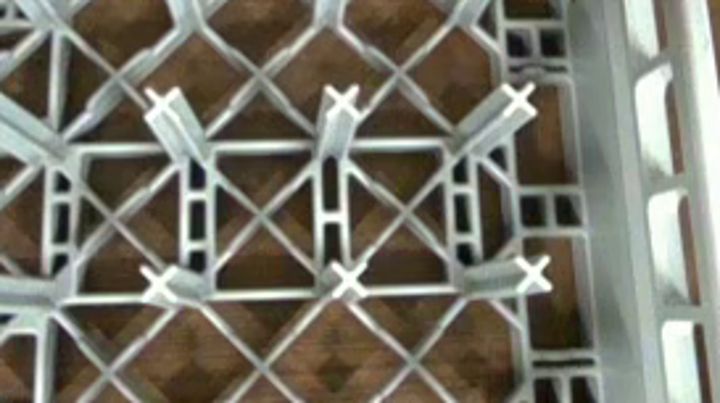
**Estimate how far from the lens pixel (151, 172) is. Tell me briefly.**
Roughly 32.7 centimetres from the viewpoint.

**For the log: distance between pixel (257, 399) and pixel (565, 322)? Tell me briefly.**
Best guess: 12.0 centimetres.

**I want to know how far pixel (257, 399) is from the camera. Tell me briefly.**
I'd say 32.4 centimetres.

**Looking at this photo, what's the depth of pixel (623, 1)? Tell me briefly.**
Around 29.3 centimetres.

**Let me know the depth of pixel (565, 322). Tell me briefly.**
33.5 centimetres.

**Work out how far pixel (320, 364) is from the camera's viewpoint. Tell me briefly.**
Maybe 32.7 centimetres.

